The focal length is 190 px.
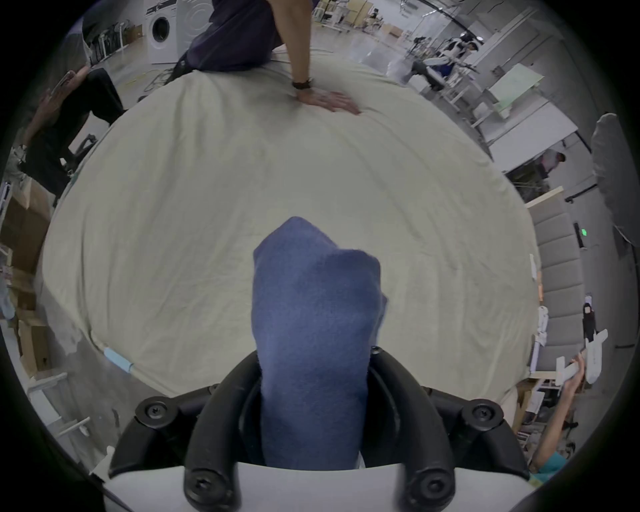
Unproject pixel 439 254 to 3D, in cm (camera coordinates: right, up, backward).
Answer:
(22.9, 0.5, -31.9)

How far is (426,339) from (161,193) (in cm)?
48.2

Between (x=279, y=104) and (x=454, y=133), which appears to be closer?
(x=279, y=104)

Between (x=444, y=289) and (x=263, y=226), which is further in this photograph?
(x=444, y=289)

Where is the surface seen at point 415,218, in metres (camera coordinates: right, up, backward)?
(0.177, 0.071, -0.321)

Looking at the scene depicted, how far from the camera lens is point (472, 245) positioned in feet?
1.21

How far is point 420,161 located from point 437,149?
150 mm

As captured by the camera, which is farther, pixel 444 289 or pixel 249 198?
pixel 444 289

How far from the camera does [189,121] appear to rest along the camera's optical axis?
0.26 meters

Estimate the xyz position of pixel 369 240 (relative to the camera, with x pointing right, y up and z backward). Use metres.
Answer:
(0.075, 0.025, -0.279)

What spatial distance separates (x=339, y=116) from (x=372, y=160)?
14.1 centimetres

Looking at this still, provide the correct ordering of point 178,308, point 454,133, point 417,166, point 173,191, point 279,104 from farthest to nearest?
point 454,133, point 417,166, point 279,104, point 173,191, point 178,308

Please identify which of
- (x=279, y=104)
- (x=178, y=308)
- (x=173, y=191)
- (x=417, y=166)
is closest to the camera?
(x=178, y=308)

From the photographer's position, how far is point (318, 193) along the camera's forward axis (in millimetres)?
276

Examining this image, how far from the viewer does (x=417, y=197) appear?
0.34 meters

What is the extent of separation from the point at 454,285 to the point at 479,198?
0.38m

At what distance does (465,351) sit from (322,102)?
64.4 centimetres

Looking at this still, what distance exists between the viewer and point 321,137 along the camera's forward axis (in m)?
0.31

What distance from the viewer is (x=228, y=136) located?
0.26m

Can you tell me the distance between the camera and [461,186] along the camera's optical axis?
0.42m

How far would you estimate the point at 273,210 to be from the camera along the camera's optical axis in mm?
249

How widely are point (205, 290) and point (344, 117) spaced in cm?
43.3

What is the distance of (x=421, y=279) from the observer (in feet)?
0.95
